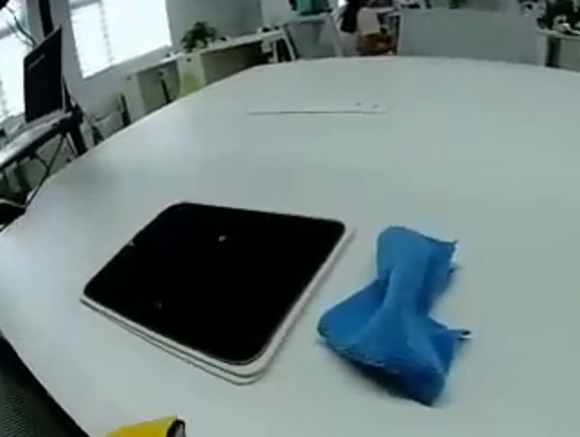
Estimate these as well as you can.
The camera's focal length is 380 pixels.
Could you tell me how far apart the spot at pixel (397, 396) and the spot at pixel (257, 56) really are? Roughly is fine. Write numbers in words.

four hundred fifty-five centimetres

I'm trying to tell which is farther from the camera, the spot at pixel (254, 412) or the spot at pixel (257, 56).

the spot at pixel (257, 56)

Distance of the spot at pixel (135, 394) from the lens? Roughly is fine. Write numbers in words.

twenty-two centimetres

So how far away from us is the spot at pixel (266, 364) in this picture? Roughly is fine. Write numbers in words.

twenty-two centimetres

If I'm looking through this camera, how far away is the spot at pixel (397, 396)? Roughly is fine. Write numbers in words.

eighteen centimetres

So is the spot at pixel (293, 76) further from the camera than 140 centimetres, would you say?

no

